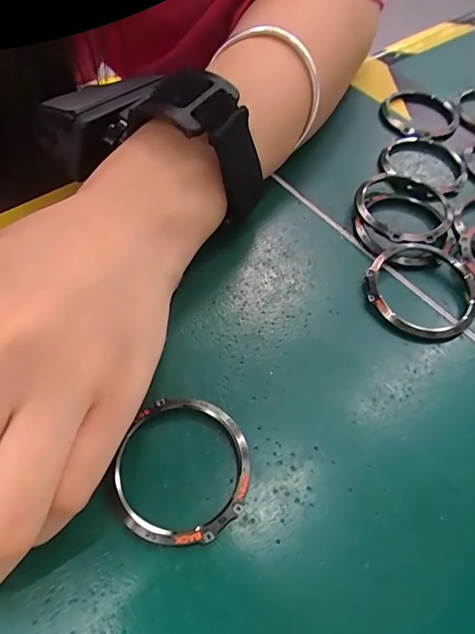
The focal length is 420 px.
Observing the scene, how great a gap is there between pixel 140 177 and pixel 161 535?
0.409 feet

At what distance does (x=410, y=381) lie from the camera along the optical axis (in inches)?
6.54

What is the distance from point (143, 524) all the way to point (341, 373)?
9.0 centimetres

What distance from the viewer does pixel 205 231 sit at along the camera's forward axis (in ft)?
0.583

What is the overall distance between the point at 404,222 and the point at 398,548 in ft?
0.476

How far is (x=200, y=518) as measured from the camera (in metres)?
0.138

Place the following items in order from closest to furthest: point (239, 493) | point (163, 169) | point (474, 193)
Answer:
point (239, 493) → point (163, 169) → point (474, 193)

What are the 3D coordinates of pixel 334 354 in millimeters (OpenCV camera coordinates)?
(40, 15, 173)

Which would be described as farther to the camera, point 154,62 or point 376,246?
point 154,62

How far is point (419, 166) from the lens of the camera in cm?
23.7

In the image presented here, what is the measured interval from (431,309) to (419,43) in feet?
0.815

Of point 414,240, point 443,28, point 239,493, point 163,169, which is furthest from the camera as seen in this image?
point 443,28

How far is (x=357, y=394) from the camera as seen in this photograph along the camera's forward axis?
16.2cm

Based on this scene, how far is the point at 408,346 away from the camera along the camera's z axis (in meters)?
0.176

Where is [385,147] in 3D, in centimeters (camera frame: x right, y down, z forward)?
(8.5, -9.7, 24.2)

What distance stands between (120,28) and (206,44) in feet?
0.208

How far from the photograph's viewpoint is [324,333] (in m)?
0.178

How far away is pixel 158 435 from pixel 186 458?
0.042 ft

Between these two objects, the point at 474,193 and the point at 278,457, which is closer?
the point at 278,457

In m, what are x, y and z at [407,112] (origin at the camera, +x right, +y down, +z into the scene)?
(0.108, -0.130, 0.268)

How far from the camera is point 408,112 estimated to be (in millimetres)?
268

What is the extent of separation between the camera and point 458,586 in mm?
132

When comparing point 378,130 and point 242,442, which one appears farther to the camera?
point 378,130
